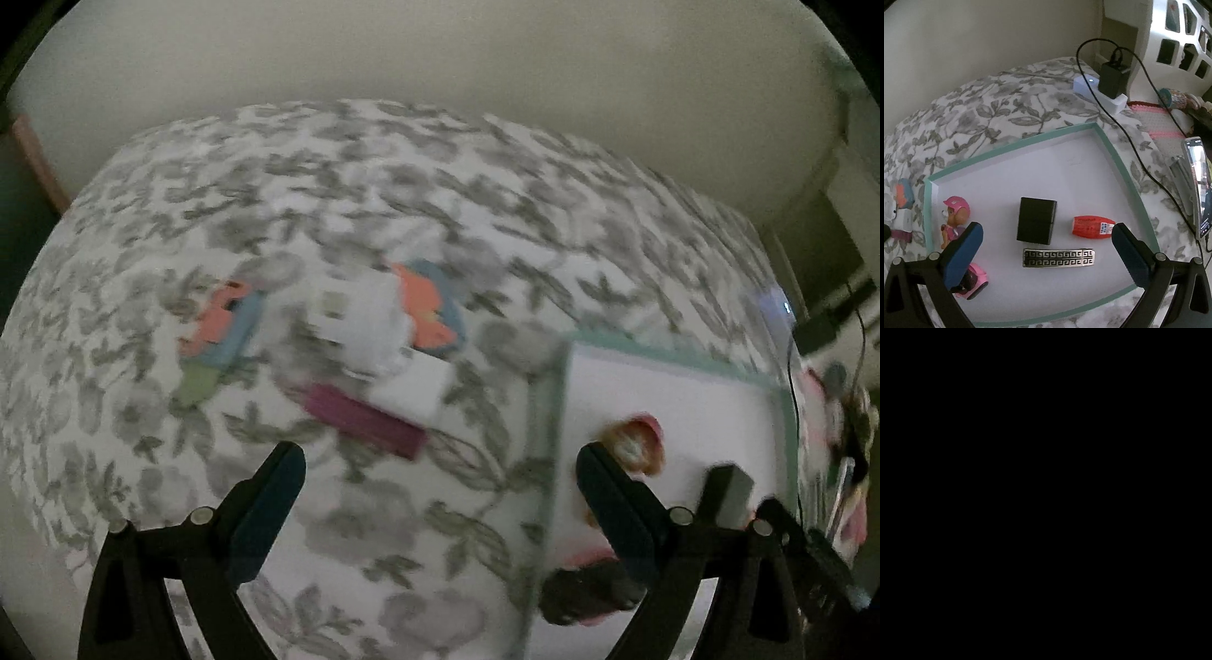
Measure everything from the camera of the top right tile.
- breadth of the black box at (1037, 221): 1.6 inches
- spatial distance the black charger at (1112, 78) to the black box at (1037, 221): 10.1 inches
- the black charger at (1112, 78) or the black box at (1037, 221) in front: the black box
